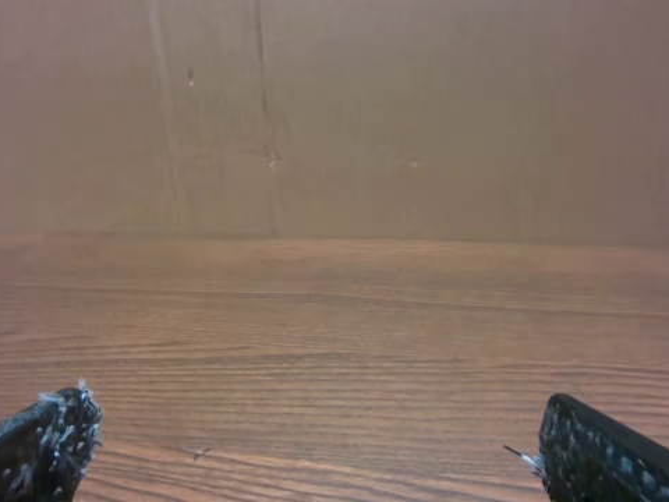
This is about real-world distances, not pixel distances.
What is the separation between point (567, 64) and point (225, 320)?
476 mm

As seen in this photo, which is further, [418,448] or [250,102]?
[250,102]

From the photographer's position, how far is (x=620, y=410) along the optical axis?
1.100 ft

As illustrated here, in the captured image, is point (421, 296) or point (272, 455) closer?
point (272, 455)

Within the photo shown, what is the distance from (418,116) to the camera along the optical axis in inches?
22.19

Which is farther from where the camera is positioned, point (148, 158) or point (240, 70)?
point (148, 158)

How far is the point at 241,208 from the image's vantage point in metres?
0.65

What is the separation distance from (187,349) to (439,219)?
363 mm

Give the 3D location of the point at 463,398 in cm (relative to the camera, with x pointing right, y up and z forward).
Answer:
(10.0, -11.4, 35.2)

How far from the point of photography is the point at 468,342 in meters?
0.42

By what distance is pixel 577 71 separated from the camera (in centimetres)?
51.9

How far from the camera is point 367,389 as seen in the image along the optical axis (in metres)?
0.36

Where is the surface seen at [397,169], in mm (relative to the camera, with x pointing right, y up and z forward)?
(83, 106, 594)

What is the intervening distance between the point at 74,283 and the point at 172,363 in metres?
0.24

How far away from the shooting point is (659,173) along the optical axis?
0.55 meters

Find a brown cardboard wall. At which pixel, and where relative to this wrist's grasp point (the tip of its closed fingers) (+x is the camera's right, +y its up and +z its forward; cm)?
(328,113), offset (-0.6, 21.0, 48.2)

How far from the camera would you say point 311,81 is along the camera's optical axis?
1.852 ft

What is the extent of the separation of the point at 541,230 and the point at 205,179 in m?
0.46
